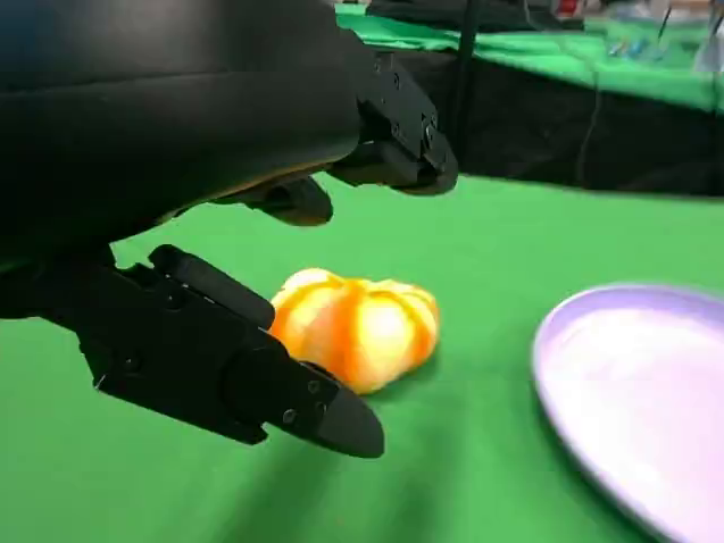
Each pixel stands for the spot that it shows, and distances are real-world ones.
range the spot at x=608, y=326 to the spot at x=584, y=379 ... 6 centimeters
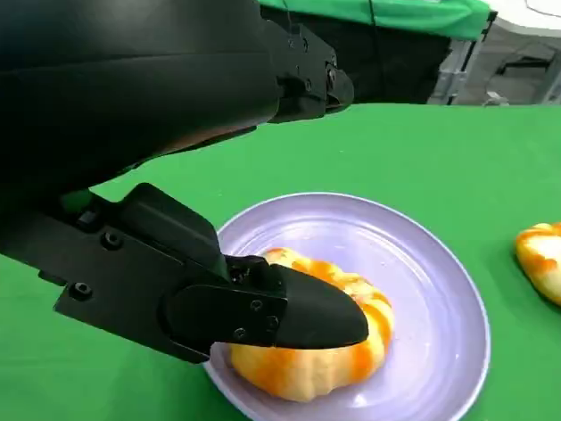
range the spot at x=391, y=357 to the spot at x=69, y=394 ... 19 centimeters
